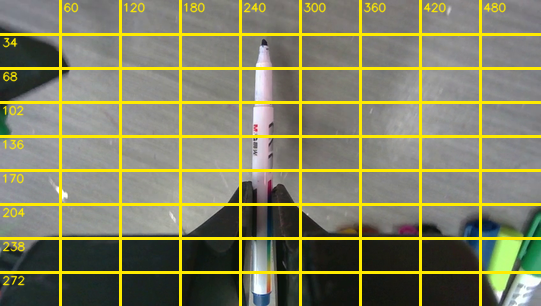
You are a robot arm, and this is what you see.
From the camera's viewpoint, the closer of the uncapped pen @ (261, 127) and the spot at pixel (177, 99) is the uncapped pen @ (261, 127).
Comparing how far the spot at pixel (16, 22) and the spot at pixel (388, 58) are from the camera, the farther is the spot at pixel (16, 22).
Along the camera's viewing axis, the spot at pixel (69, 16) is 156 mm out.
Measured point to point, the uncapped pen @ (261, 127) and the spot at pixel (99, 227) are 186 mm apart.
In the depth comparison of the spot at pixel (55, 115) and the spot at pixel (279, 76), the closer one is the spot at pixel (279, 76).
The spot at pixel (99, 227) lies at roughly 232 mm from the camera.
